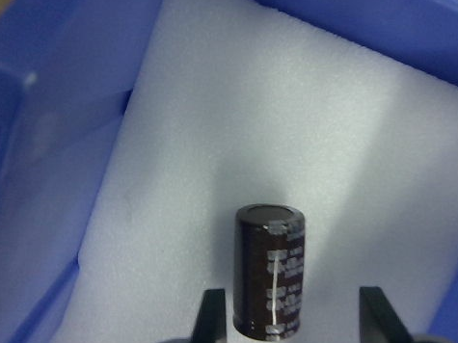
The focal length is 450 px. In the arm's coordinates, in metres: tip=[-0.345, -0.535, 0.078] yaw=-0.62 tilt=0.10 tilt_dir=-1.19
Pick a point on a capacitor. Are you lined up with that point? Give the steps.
Capacitor: at (270, 230)
Going straight down, the gripper lands at: (283, 283)
Gap right in the picture: about -0.005 m
Gap up in the picture: about 0.023 m
Picture right, in the arm's axes = (cos(yaw), sin(yaw)) = (cos(-0.62), sin(-0.62)) = (0.814, -0.581)
Picture up, in the arm's axes = (-sin(yaw), cos(yaw)) = (0.581, 0.814)
Move = gap right * picture right + gap up * picture up = -0.005 * (0.814, -0.581) + 0.023 * (0.581, 0.814) = (0.009, 0.022) m
Target = tip + move = (-0.345, -0.535) + (0.009, 0.022) = (-0.336, -0.513) m
Length of the move = sqrt(0.009^2 + 0.022^2) = 0.024 m
Lined up (within 0.02 m)? 0.024 >= 0.02, so no
